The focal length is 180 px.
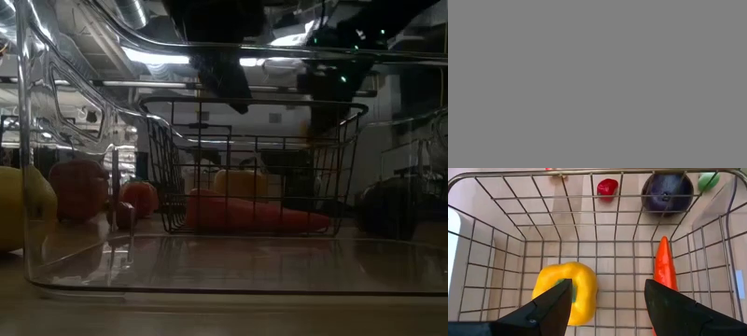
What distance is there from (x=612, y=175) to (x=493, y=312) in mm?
293

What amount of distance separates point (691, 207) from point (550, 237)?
0.204 metres

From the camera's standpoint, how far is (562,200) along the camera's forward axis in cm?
30.1

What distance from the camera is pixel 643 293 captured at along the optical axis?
25.7cm

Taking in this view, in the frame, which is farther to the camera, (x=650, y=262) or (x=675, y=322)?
(x=650, y=262)

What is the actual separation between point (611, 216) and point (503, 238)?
0.182m

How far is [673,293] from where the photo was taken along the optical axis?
8.3cm

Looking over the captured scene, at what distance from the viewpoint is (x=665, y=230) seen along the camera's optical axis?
280mm

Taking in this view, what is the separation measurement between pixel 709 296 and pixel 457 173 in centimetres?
45.2

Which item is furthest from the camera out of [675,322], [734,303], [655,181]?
[655,181]

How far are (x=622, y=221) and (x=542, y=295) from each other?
0.229 meters

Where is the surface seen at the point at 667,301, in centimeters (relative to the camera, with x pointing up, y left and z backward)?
(-2.2, -3.1, -7.9)

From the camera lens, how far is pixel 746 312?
24.6 centimetres

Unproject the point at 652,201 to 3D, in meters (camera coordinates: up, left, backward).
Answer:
(0.071, -0.078, -0.251)

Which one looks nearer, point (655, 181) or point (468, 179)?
point (655, 181)

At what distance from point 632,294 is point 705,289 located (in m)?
0.106

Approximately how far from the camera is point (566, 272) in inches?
7.74

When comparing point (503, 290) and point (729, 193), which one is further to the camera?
point (503, 290)

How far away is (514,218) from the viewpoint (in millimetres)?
297

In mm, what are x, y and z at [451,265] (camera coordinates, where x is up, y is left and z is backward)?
(-14, 157, -185)

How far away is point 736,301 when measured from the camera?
0.565 ft

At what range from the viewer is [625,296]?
257 millimetres

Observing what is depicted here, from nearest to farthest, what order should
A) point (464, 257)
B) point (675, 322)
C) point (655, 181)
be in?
1. point (675, 322)
2. point (464, 257)
3. point (655, 181)
